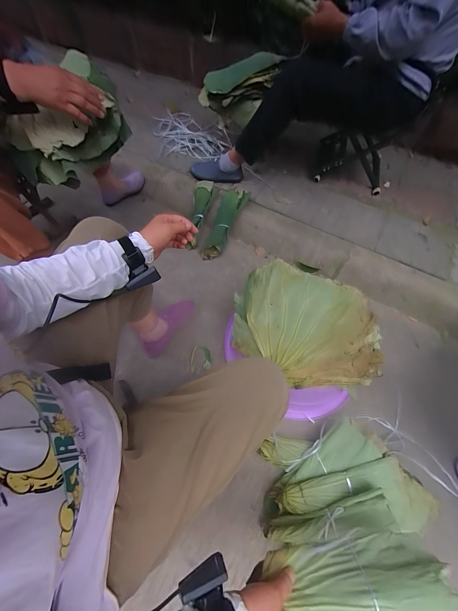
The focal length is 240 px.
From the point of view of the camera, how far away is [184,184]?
4.082 feet

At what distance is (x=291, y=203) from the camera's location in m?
1.165

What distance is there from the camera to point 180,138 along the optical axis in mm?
1467

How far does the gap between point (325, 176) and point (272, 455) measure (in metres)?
1.275

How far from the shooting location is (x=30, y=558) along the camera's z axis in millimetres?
166

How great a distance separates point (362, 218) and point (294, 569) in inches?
49.98

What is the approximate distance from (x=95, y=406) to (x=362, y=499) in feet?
2.089

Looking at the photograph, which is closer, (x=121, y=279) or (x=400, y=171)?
(x=121, y=279)

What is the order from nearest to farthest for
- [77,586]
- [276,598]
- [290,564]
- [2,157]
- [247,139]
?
[77,586] → [276,598] → [290,564] → [2,157] → [247,139]

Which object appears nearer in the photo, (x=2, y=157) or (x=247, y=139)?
(x=2, y=157)

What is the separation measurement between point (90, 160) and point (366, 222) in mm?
1176

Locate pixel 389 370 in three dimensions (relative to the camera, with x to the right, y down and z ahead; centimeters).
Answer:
(59.6, 24.2, 88.6)

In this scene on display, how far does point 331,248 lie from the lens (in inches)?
41.21

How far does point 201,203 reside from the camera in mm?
1168

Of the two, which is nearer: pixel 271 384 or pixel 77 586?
pixel 77 586

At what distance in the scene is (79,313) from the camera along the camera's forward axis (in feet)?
1.467

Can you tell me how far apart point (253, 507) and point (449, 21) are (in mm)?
1537

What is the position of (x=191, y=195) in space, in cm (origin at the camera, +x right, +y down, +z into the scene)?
(-19.3, -56.5, 122.6)

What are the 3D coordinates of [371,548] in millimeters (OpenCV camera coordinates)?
(272, 463, 456)

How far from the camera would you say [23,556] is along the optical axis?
0.162 m

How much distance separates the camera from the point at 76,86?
58.0 cm

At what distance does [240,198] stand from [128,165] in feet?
2.347

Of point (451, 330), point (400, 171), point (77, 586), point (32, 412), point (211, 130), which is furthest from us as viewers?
point (211, 130)
